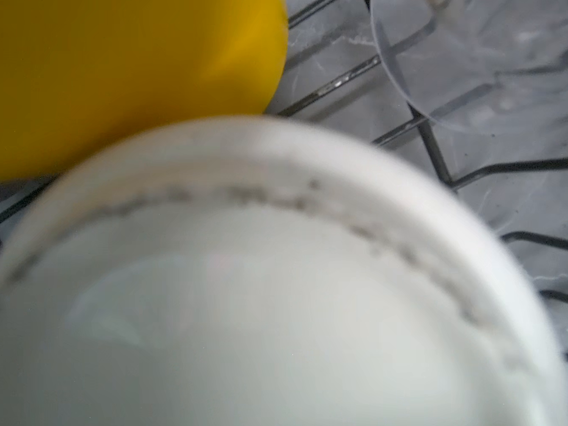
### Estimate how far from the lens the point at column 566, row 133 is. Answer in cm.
11.4

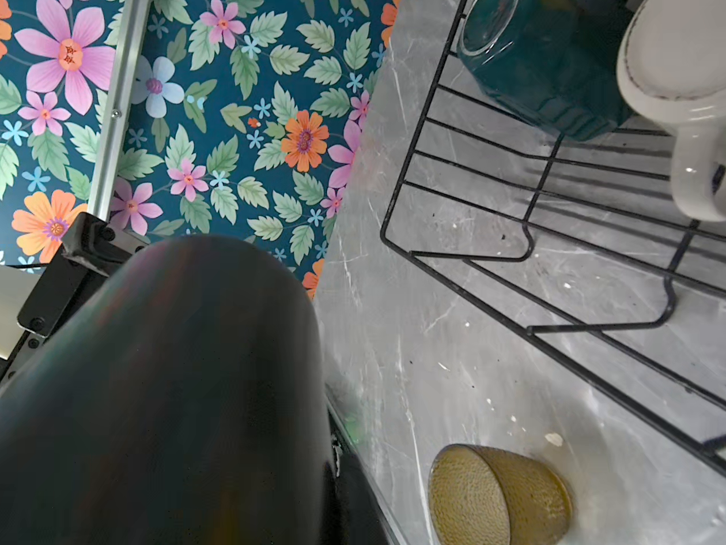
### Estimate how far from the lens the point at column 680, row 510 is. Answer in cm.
25.5

